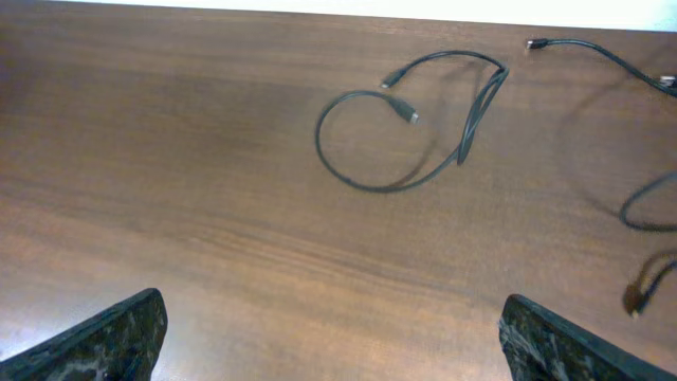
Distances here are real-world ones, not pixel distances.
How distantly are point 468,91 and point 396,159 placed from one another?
0.148 metres

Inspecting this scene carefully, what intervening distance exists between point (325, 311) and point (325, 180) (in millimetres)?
176

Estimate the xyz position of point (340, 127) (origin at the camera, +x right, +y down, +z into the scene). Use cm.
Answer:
(0.7, -9.1, 51.2)

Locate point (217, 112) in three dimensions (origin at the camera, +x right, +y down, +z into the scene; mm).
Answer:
(-193, -124, 558)

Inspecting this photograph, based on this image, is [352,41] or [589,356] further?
[352,41]

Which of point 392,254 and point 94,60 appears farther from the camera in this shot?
point 94,60

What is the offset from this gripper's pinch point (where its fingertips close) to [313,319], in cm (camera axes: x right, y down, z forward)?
(-2.7, 12.8, 33.4)

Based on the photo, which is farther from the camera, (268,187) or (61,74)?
(61,74)

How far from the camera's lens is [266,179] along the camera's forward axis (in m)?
0.504

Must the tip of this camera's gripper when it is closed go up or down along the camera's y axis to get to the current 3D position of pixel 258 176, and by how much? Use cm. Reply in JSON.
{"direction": "up", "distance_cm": 5.4}

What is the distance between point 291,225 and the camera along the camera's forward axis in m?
0.473

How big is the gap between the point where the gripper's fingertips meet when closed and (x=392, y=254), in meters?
0.355

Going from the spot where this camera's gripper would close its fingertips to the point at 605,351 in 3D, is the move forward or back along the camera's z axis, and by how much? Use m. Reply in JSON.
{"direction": "back", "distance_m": 0.031}

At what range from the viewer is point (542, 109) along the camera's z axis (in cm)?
47.0

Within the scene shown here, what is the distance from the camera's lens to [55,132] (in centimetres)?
60.3

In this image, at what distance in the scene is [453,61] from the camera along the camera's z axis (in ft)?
1.694

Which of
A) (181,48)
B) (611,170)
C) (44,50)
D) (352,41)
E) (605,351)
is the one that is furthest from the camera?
(44,50)

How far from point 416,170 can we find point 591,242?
224 mm

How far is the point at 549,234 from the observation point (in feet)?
1.366

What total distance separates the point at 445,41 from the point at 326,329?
454 mm

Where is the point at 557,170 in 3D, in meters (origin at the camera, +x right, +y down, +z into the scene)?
(0.287, -0.023, 0.439)

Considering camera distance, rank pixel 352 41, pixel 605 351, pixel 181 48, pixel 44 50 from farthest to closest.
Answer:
pixel 44 50, pixel 181 48, pixel 352 41, pixel 605 351

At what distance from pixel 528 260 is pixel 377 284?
184 mm

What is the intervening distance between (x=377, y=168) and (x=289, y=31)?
0.983 feet

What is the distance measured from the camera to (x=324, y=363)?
0.411 m

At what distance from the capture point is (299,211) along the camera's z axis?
47.9 centimetres

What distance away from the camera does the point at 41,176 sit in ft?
1.887
